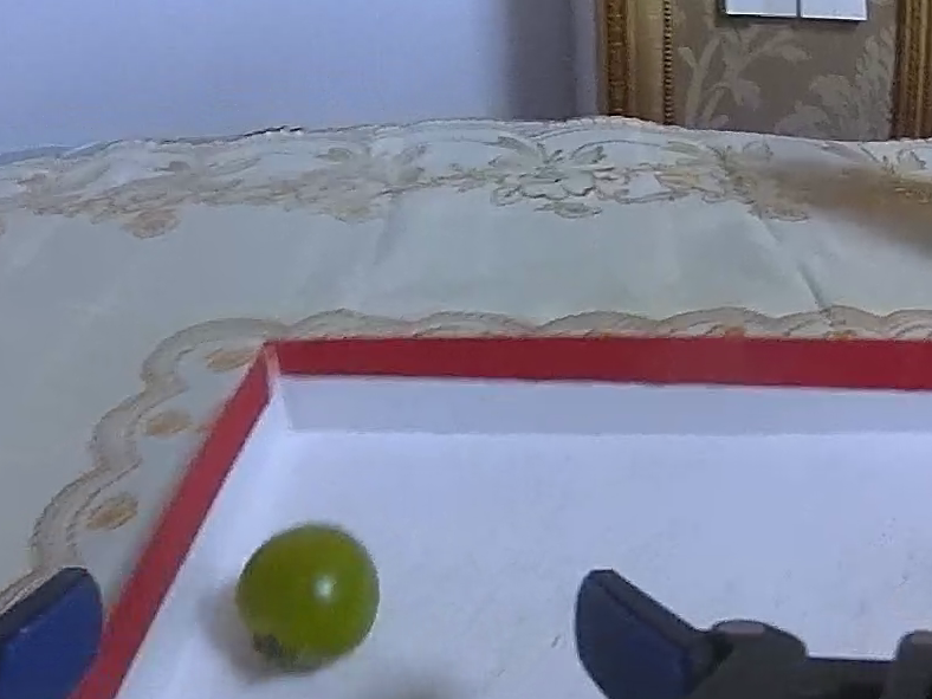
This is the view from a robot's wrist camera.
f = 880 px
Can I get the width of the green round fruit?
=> 3.5cm.
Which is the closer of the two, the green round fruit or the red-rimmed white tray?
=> The green round fruit.
